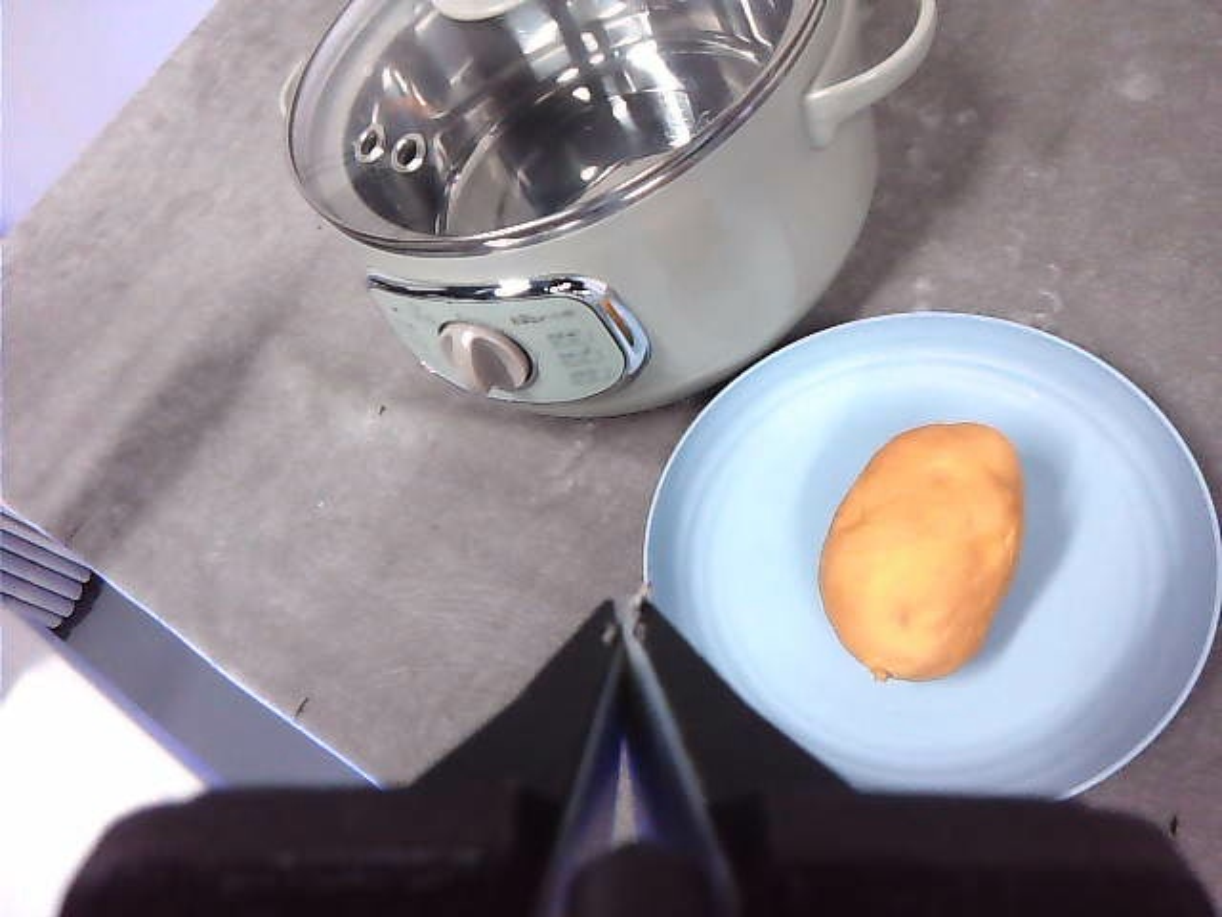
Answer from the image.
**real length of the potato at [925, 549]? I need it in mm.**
94 mm

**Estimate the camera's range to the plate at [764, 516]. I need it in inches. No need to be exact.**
14 in

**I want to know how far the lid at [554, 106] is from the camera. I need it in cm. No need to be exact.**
47 cm

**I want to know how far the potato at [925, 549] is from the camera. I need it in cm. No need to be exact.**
28 cm

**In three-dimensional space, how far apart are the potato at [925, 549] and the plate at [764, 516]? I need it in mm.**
94 mm

